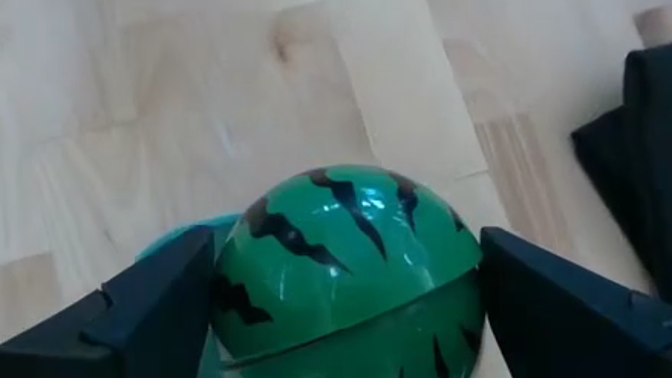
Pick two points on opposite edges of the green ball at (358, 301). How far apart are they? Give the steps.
Real size ~ 4.7 cm
Endpoints: (215, 301), (479, 301)
Size in pixels = 479 - 215 = 264 px
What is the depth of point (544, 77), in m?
0.21
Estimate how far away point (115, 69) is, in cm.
20.4
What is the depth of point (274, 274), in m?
0.08
